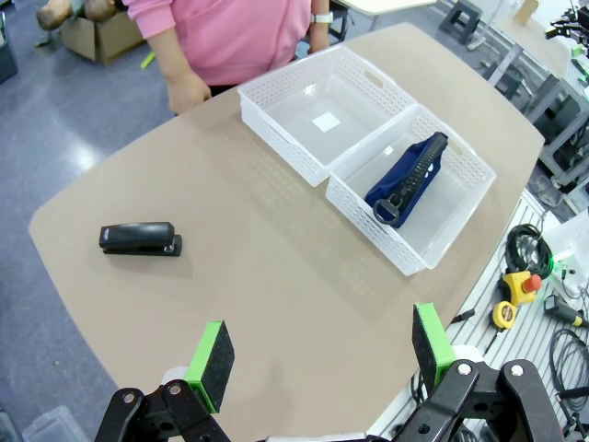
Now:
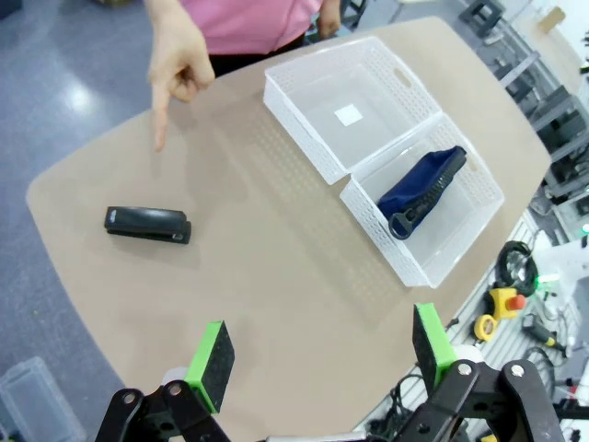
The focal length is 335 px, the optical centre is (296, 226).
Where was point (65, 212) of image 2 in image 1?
[65, 238]
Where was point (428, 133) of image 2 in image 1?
[408, 126]
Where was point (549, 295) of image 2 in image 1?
[567, 272]
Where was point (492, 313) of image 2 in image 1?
[509, 299]
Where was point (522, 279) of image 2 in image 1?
[535, 262]
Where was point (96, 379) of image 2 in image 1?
hidden
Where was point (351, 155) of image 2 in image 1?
[330, 155]
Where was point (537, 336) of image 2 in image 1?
[563, 317]
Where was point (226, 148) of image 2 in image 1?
[211, 165]
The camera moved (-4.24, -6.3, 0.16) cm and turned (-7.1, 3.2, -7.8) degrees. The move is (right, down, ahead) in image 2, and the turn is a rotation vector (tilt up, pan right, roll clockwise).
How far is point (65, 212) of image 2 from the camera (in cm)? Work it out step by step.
Same point in image 1: (65, 238)
Lens distortion: too large to triangulate
Estimated depth ≈ 41.0 cm
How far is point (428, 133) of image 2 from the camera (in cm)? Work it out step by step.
Same point in image 1: (408, 126)
Lens distortion: too large to triangulate
Estimated depth ≈ 63.6 cm
